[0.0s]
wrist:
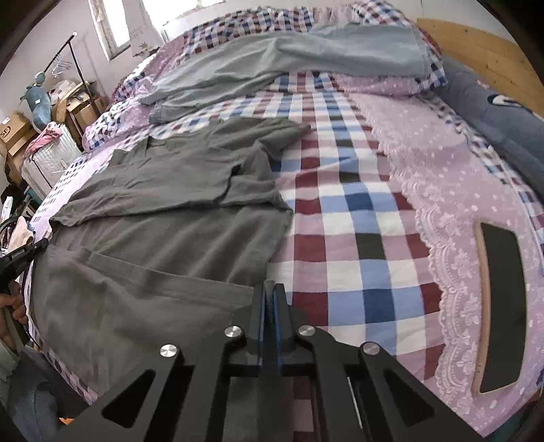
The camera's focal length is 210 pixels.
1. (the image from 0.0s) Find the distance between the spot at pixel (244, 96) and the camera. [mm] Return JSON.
{"answer_mm": 475}
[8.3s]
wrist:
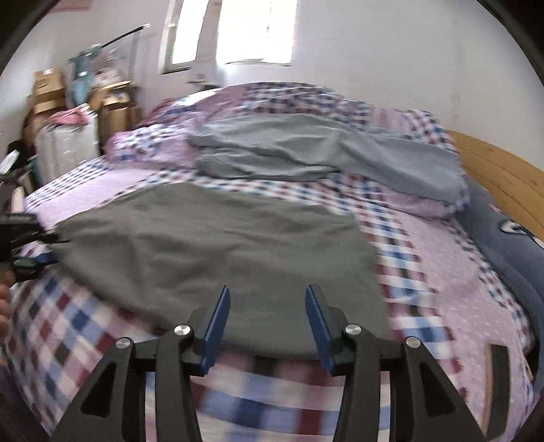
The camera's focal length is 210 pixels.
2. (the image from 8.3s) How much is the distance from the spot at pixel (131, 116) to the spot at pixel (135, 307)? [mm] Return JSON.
{"answer_mm": 1590}
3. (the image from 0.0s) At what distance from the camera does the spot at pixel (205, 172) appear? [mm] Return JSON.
{"answer_mm": 246}
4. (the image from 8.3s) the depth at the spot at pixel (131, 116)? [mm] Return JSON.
{"answer_mm": 1104}
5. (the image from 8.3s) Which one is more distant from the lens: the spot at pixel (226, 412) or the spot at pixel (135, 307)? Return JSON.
{"answer": "spot at pixel (135, 307)"}
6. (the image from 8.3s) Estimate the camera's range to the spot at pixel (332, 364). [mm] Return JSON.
{"answer_mm": 63}
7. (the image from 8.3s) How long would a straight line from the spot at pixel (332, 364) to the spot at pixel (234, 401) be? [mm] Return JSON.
{"answer_mm": 114}
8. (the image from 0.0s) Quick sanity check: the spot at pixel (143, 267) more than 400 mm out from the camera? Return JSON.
{"answer": false}
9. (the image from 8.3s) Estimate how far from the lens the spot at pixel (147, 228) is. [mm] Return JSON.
{"answer_mm": 268}
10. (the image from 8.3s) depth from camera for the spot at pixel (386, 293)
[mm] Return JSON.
{"answer_mm": 261}
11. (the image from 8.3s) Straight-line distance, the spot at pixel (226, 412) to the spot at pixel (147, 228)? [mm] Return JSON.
{"answer_mm": 254}
